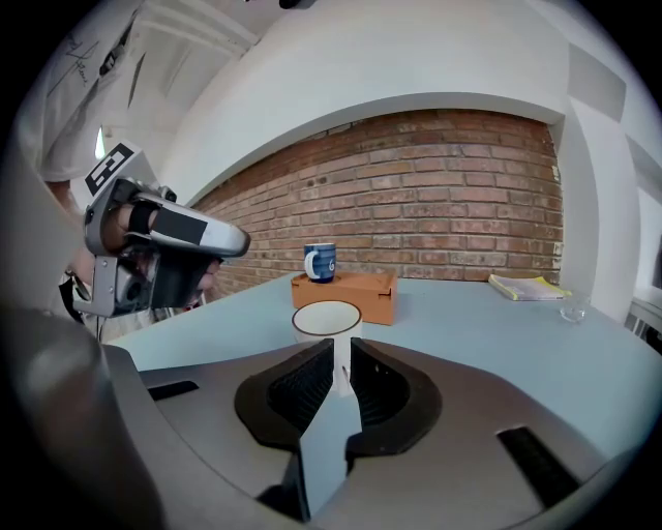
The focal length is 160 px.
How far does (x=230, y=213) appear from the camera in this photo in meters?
1.036

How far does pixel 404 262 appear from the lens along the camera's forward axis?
578mm

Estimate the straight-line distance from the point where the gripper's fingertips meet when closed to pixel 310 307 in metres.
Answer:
0.086

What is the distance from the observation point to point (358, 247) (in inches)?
25.66

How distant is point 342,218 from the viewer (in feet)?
2.163

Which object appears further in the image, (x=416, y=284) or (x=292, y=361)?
(x=416, y=284)

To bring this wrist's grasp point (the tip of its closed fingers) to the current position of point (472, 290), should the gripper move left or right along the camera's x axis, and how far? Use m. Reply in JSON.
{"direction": "right", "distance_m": 0.439}

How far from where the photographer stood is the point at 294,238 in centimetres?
79.5

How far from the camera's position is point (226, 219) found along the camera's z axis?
107.7 centimetres

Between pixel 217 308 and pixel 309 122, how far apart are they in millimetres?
756

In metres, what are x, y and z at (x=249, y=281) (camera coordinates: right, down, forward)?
(-0.622, 0.121, 1.045)

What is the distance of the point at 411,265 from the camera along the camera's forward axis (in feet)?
1.870

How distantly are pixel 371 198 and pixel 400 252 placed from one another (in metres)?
0.242

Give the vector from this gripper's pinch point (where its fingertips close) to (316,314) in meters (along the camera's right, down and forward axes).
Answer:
(-0.018, 0.009, 0.084)

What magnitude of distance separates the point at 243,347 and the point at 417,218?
639mm

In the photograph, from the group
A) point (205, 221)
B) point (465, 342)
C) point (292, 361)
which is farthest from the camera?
point (465, 342)

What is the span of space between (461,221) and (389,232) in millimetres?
273

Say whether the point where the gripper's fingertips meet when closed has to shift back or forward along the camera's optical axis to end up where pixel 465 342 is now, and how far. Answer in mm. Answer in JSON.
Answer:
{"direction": "forward", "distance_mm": 98}

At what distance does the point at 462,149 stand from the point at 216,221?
2.430 ft

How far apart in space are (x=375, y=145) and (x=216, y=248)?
68.7 centimetres

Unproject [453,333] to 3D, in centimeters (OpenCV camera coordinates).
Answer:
(21.6, 12.7, 23.3)

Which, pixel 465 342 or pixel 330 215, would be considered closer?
pixel 465 342

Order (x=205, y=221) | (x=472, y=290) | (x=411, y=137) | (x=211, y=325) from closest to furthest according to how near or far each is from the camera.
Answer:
(x=205, y=221) < (x=211, y=325) < (x=472, y=290) < (x=411, y=137)

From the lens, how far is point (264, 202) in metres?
0.850

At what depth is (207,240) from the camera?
101 millimetres

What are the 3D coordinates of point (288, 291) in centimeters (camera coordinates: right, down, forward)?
(-16.6, 9.4, 52.5)

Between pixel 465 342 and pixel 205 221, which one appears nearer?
pixel 205 221
